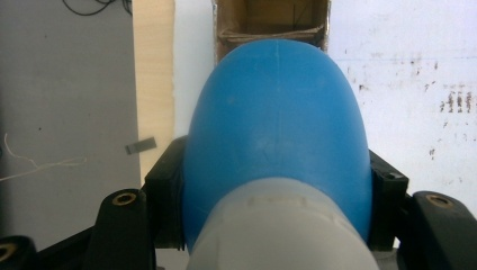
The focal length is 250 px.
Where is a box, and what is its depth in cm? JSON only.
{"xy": [249, 19], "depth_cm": 37.7}
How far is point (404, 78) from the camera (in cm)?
35.7
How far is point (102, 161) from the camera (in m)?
1.215
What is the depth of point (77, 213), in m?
1.294
